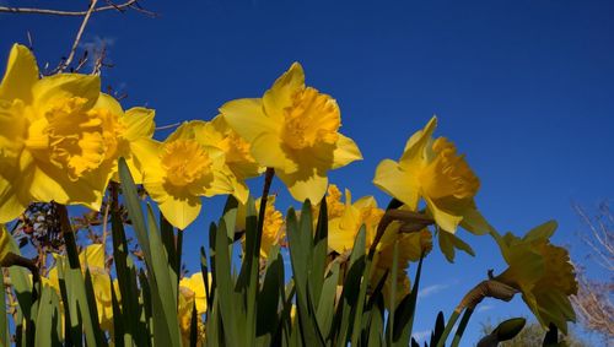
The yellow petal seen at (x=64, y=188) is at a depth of 20.5 in.
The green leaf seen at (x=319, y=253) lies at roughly 24.0 in from the camera.
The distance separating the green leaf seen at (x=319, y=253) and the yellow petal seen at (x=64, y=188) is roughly 6.9 in.
